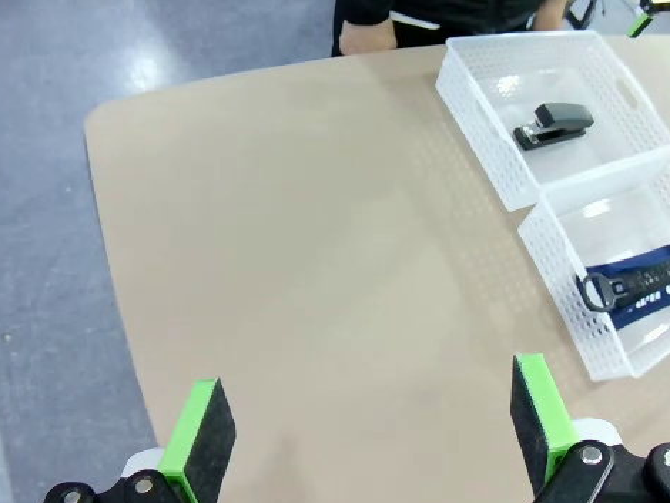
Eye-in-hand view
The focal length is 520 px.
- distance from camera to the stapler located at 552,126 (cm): 57.7
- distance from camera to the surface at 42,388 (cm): 117.8
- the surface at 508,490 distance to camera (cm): 44.1
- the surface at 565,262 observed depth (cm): 49.5
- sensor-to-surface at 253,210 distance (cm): 50.8
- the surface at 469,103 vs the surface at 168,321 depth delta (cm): 12.0
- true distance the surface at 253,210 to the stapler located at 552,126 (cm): 36.9
